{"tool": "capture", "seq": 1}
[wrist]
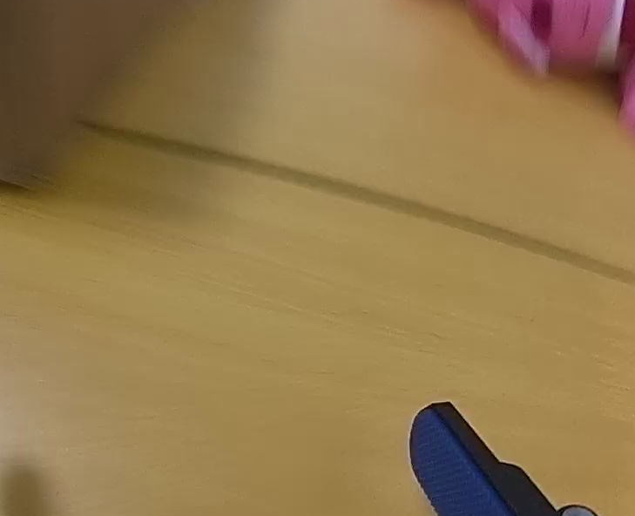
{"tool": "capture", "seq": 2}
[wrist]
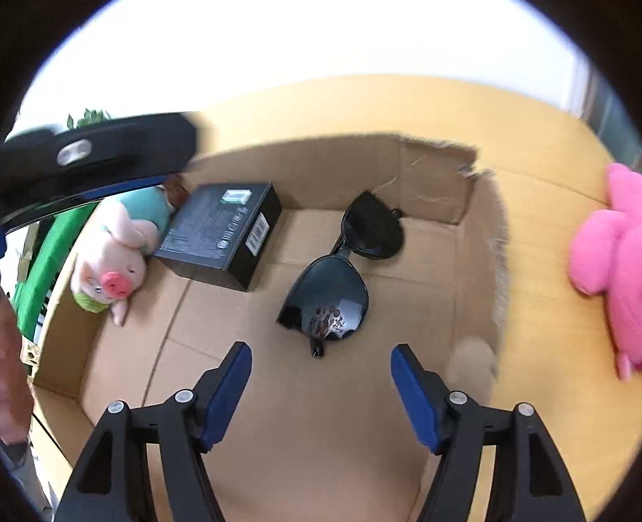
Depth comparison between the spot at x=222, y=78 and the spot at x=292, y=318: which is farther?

spot at x=222, y=78

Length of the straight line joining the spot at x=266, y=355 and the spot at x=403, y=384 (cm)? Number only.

11.3

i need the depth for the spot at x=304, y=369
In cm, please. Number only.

16.3

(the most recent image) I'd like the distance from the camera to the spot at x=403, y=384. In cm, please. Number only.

9.2

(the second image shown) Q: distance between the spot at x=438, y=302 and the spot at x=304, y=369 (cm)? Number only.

10.5

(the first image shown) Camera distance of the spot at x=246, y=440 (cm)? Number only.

14.8

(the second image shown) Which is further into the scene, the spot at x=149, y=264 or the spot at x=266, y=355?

spot at x=149, y=264

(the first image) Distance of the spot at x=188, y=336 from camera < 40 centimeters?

yes

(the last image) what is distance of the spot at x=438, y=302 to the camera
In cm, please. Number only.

16.3

